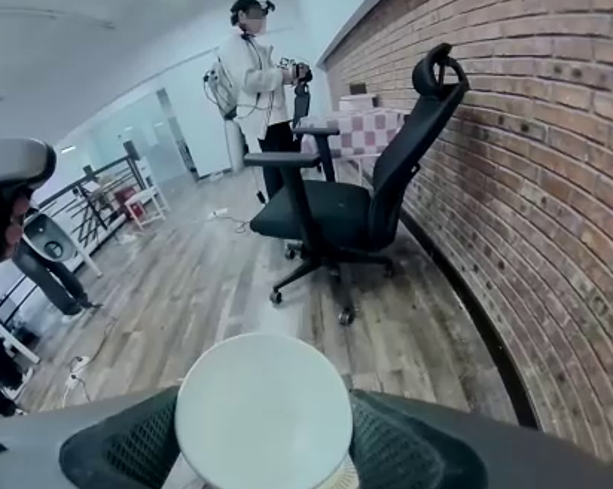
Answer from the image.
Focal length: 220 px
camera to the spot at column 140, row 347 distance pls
about 98.5 cm
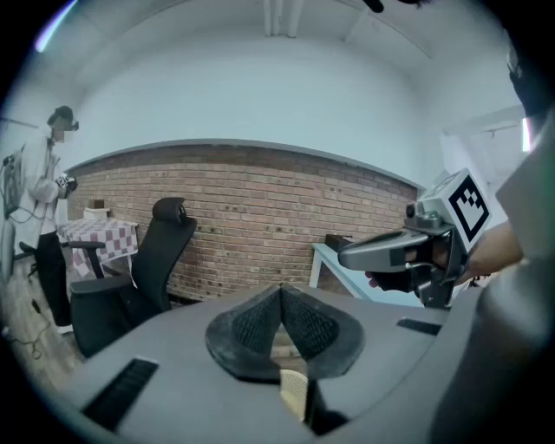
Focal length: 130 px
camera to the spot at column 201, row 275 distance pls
about 98.4 cm
